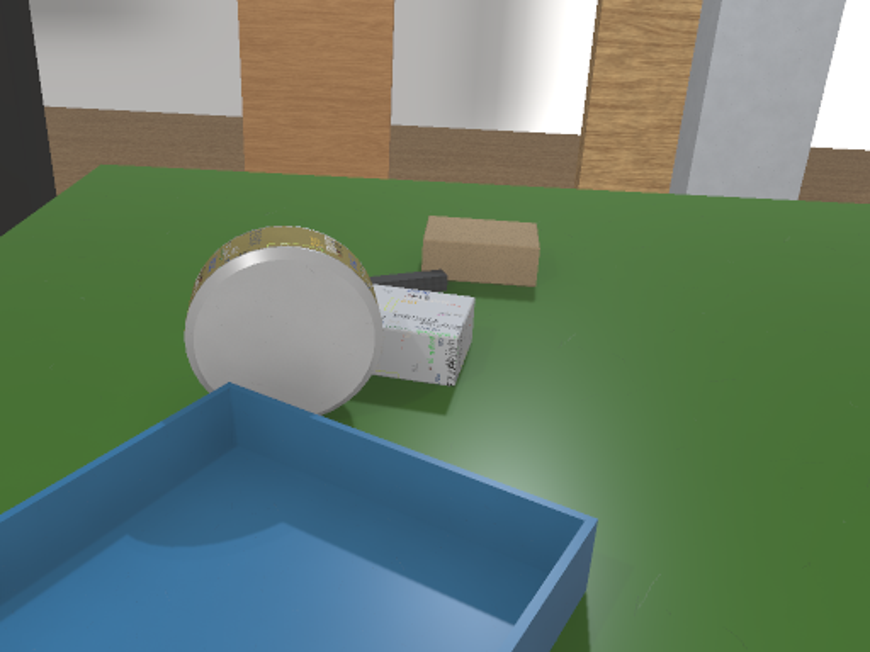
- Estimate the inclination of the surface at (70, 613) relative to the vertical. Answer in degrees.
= 90
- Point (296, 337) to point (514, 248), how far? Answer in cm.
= 21.1
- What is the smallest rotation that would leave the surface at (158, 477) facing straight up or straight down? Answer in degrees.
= 90
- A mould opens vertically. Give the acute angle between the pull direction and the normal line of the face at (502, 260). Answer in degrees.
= 90
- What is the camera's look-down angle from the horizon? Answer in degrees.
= 25
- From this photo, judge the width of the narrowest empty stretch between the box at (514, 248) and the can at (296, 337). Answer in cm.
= 14.5
